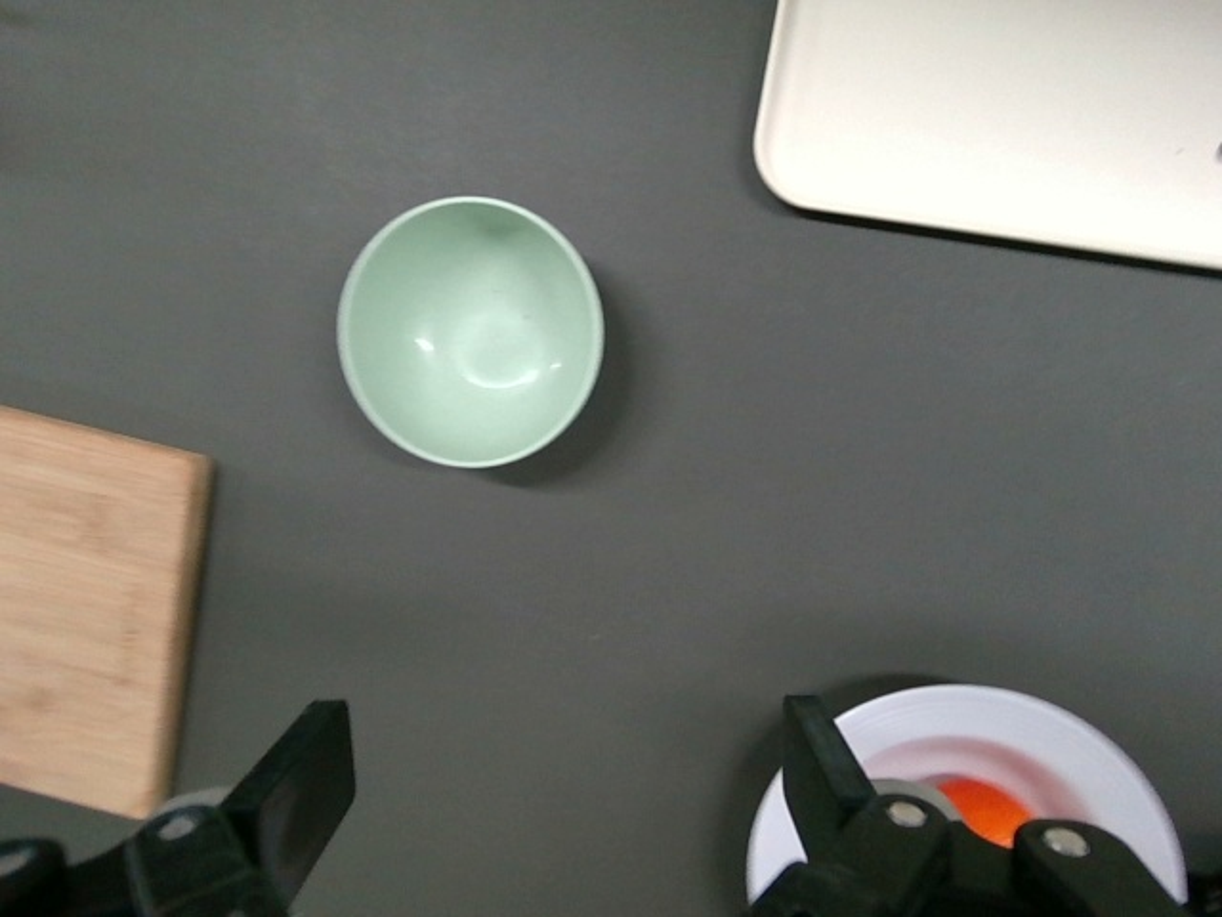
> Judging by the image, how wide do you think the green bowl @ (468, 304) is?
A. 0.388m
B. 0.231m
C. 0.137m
C. 0.137m
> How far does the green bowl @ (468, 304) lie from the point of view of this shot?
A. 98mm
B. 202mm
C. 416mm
C. 416mm
